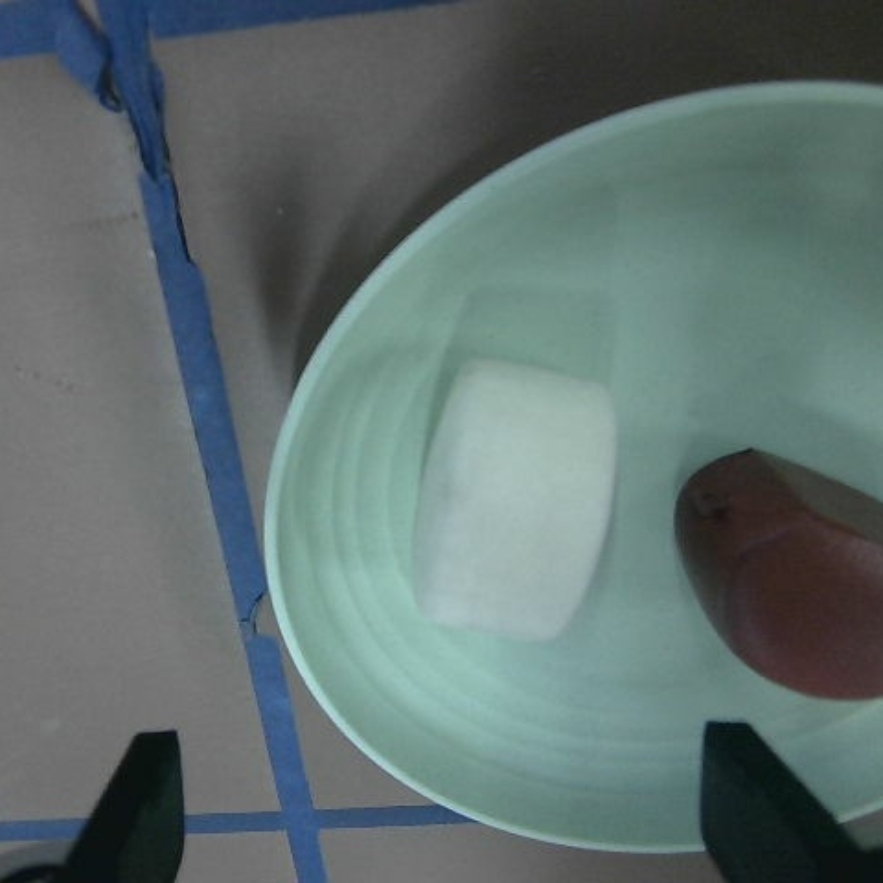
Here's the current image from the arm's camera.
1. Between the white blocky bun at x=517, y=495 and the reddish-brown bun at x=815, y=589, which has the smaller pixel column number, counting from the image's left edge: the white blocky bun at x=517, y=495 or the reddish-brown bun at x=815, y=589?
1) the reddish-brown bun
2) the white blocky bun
2) the white blocky bun
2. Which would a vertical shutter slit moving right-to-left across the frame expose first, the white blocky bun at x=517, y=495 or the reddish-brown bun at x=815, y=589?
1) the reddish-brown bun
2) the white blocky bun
1) the reddish-brown bun
